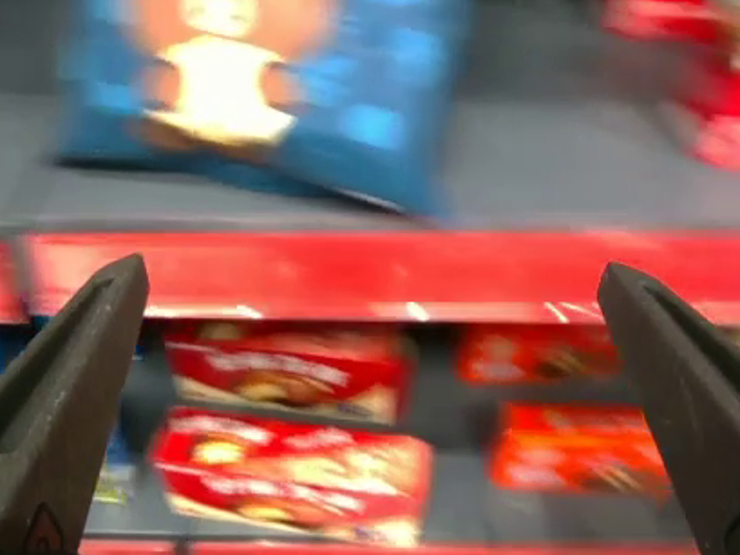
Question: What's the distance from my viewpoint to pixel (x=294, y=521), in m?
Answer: 0.533 m.

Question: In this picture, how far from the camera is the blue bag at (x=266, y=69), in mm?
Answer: 224 mm.

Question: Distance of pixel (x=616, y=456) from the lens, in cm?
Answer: 56.8 cm.

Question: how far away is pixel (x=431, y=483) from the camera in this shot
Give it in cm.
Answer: 59.9 cm.

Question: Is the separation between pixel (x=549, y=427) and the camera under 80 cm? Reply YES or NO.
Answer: YES.

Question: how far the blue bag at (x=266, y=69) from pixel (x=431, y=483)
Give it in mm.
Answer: 483 mm.

